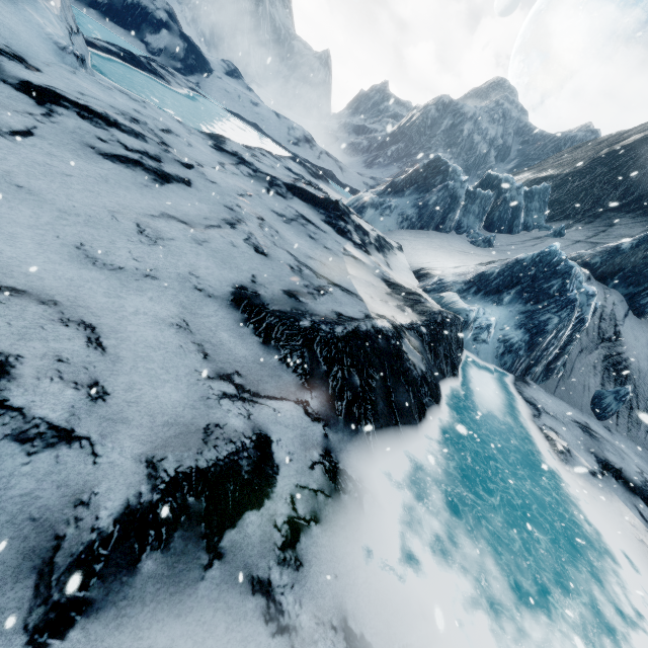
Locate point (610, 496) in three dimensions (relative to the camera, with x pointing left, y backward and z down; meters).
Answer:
(-9.28, -10.51, 5.60)

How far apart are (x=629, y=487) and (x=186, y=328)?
50.4 feet

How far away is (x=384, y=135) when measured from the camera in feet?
229

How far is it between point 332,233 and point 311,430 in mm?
12029

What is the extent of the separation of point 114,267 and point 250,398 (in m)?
3.37

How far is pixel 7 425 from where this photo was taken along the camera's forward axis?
119 inches

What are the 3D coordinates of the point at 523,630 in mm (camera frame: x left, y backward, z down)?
(-3197, -5180, 4896)

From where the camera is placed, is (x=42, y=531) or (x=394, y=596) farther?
(x=394, y=596)

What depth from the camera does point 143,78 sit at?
24469 millimetres

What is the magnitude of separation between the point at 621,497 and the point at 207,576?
13780mm

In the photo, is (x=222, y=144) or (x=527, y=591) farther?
(x=222, y=144)

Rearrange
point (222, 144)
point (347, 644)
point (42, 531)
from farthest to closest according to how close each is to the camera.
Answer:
point (222, 144) → point (347, 644) → point (42, 531)

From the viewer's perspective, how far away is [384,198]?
26.8m

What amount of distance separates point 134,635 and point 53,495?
1362 mm

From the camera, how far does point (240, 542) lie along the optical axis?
3.55m

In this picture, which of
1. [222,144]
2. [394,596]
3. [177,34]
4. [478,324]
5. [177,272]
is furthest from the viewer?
[177,34]

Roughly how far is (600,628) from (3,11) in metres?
24.3

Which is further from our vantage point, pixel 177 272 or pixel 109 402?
pixel 177 272

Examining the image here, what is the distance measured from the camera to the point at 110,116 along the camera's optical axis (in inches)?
398

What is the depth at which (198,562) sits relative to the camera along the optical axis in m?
3.24

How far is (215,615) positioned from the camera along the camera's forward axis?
3.05 meters

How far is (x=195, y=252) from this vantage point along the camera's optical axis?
7492 millimetres

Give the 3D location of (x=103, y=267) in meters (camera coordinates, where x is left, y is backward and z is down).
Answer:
(3.77, -5.55, -0.96)
